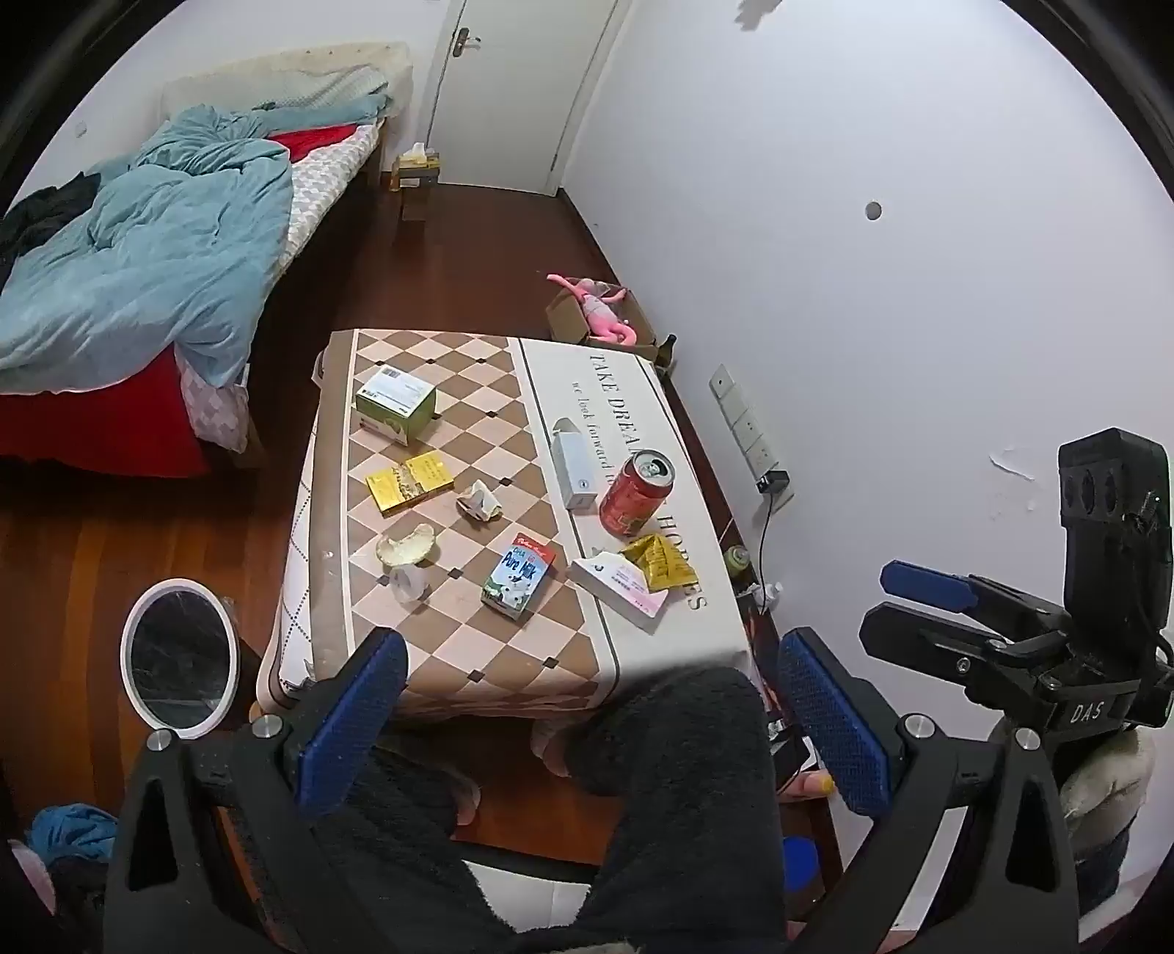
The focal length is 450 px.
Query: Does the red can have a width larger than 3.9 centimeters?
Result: yes
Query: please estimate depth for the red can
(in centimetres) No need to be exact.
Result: roughly 52 centimeters
